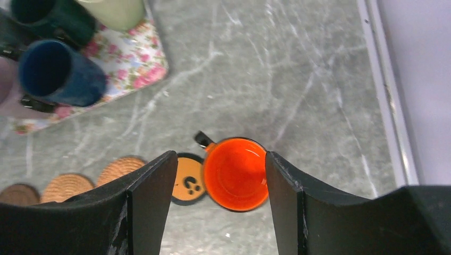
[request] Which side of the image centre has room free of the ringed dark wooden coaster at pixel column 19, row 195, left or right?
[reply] right
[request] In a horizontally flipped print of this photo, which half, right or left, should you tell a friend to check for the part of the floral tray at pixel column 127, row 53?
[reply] right
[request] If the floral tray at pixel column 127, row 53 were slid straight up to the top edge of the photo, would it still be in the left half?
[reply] yes
